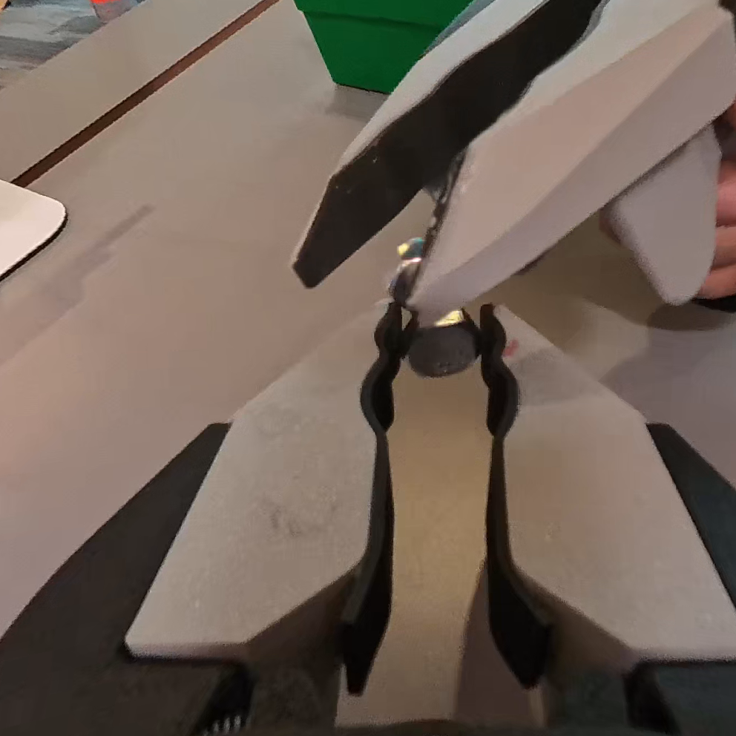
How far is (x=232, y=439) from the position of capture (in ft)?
0.311

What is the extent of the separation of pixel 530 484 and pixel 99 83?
1.862 feet

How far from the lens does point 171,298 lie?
0.321m

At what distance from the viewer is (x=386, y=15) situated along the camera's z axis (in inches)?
13.38

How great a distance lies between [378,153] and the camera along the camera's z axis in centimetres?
12.0

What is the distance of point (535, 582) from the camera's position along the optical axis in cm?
6.9

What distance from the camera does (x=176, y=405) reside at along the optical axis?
27.3 cm

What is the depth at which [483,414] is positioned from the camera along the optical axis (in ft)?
0.733

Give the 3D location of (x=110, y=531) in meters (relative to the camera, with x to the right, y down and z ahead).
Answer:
(-0.032, 0.021, 0.081)

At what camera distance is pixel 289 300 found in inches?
11.62

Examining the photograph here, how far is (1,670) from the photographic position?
0.067 m

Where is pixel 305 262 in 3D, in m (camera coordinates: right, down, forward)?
(-0.012, -0.021, 0.120)

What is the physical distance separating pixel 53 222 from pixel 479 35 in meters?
0.336

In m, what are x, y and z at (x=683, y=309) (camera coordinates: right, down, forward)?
(0.127, -0.023, 0.225)
